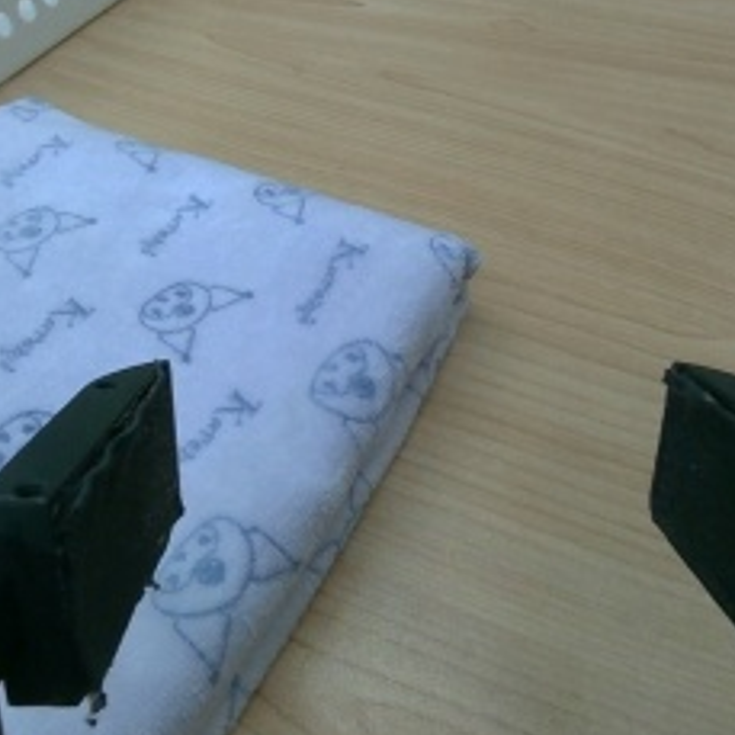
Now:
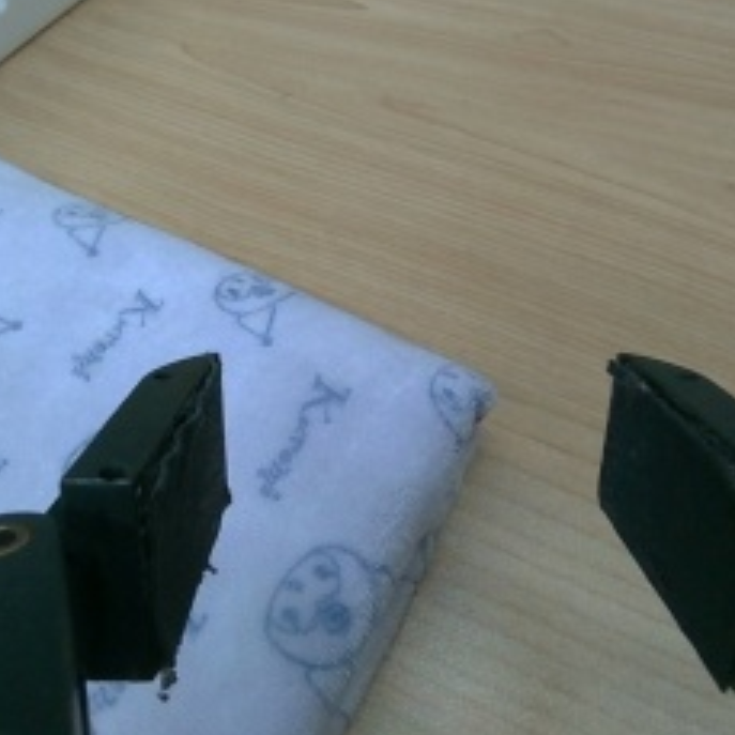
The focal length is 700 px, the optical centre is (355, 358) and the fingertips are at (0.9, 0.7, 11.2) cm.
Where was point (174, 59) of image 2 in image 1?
[200, 45]
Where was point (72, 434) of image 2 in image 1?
[144, 292]
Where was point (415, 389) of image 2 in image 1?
[419, 243]
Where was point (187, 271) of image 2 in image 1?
[230, 179]
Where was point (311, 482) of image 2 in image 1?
[340, 306]
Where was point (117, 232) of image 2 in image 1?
[170, 155]
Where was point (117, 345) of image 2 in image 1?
[176, 231]
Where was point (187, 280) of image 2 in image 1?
[231, 186]
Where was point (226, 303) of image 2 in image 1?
[264, 199]
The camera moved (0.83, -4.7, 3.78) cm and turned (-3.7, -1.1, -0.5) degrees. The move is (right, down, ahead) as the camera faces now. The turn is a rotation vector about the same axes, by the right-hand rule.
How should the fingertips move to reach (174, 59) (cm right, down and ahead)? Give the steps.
Match in image 1: (200, 45)
Lens distortion: small
Without the rotation = (200, 45) rotated by (3.7, 1.1, 0.5) degrees = (212, -11)
Shift in y = -11 - 59 = -70 px
Pixels from centre = -11 - 358 = -369 px
Depth = (focal length · move down - pixels from centre · move ahead) / shift = (700 · (-4.7) - (-369) · 3.78) / (-70) = (-3290 - (-1394.82)) / (-70) = -1895.18 / (-70) = 27.1 cm
Right of the camera = (x - centre x) · depth / focal length = (174 - 355) · 27.1 / 700 = -7.0 cm
Down from the camera = (y - centre y) · depth / focal length = (59 - 358) · 27.1 / 700 = -11.6 cm
From the fingertips = (right, down, depth) - fingertips = (-7.0, -11.6, 27.1) - (0.9, 0.7, 11.2) = (-7.9, -12.3, 15.9) cm
Between the fingers? no
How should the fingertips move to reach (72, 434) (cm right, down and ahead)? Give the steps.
Match in image 1: (144, 292)
Lens distortion: small
Without the rotation = (144, 292) rotated by (3.7, 1.1, 0.5) degrees = (158, 245)
Shift in y = 245 - 434 = -189 px
Pixels from centre = 245 - 358 = -113 px
Depth = (focal length · move down - pixels from centre · move ahead) / shift = (700 · (-4.7) - (-113) · 3.78) / (-189) = (-3290 - (-427.14)) / (-189) = -2862.86 / (-189) = 15.1 cm
Right of the camera = (x - centre x) · depth / focal length = (72 - 355) · 15.1 / 700 = -6.1 cm
Down from the camera = (y - centre y) · depth / focal length = (434 - 358) · 15.1 / 700 = 1.6 cm
From the fingertips = (right, down, depth) - fingertips = (-6.1, 1.6, 15.1) - (0.9, 0.7, 11.2) = (-7.0, 0.9, 3.9) cm
Between the fingers? no
